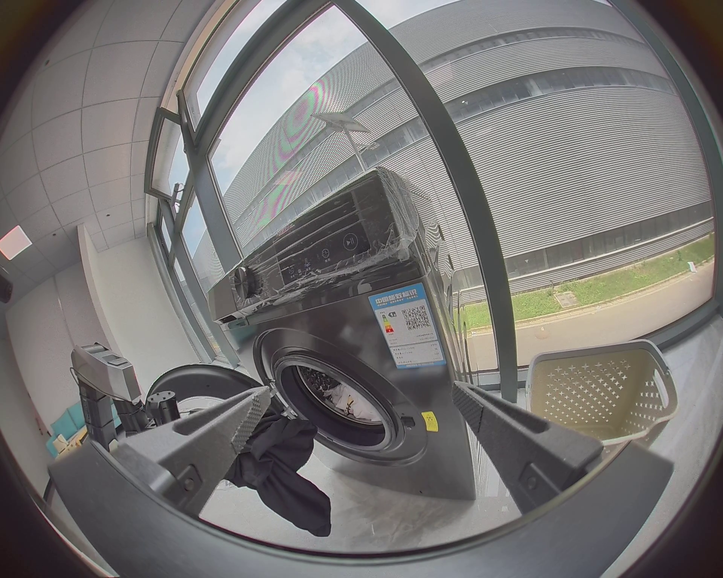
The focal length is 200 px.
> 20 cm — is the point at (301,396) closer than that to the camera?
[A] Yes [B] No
[B]
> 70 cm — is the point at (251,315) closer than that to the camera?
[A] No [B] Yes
[B]
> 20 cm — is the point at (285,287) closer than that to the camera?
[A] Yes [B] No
[B]
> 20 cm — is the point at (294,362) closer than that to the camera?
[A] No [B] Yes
[A]
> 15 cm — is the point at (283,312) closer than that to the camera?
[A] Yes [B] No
[B]
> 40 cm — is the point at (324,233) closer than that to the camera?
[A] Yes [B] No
[A]
